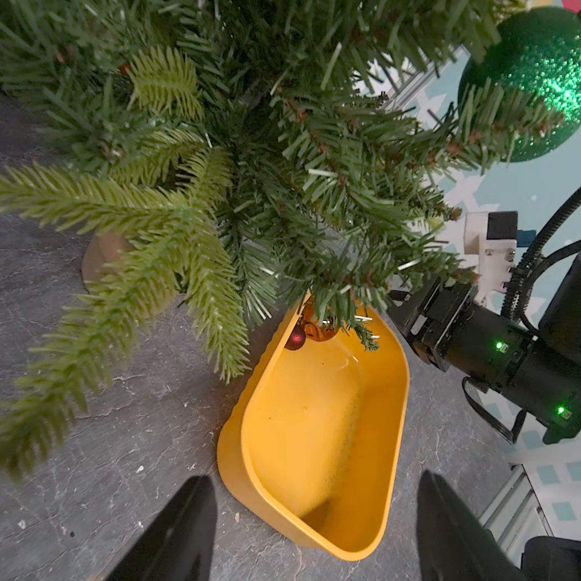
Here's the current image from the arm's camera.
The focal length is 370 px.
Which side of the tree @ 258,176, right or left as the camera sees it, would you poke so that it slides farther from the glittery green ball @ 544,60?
Right
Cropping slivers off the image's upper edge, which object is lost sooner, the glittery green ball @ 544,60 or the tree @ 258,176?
The glittery green ball
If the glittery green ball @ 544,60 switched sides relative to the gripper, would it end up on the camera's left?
Yes
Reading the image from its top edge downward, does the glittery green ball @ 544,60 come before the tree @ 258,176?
Yes
